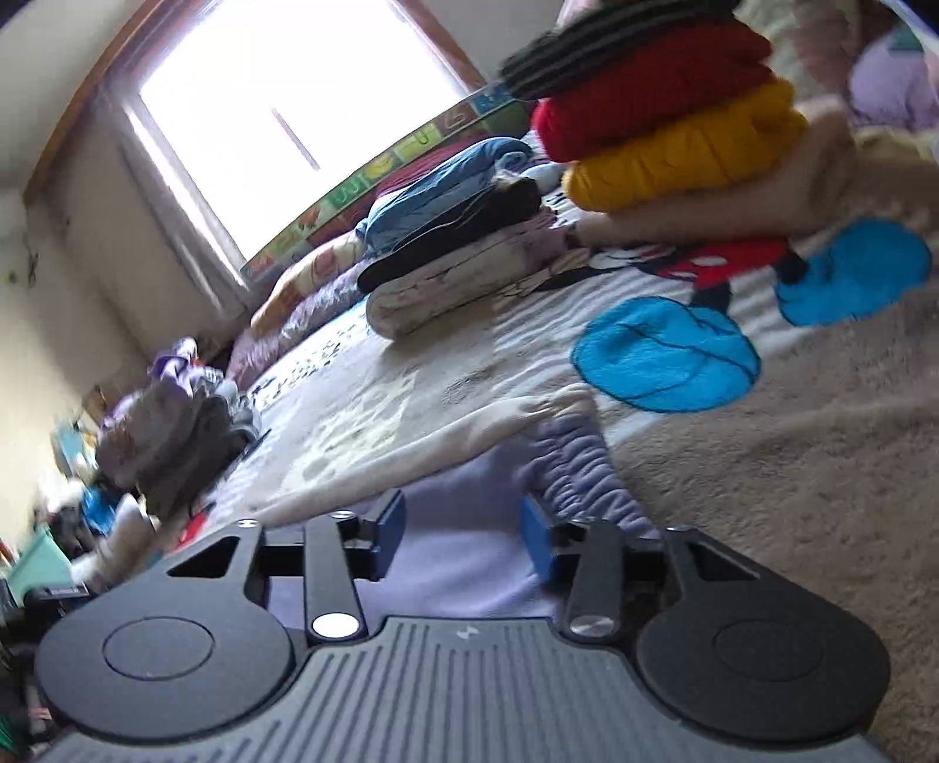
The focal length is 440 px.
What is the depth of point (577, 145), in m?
0.295
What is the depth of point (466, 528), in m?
0.146
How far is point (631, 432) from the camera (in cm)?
16.4
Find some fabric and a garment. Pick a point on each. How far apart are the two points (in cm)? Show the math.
Fabric: at (474, 271), depth ≈ 44.4 cm
Garment: at (728, 144), depth ≈ 19.4 cm
Difference in the image plane ≈ 15.0 cm
Depth difference = 44.4 − 19.4 = 25.0 cm
Total distance = √(difference in the image plane² + depth difference²) = √(15.0² + 25.0²) = 29.2 cm
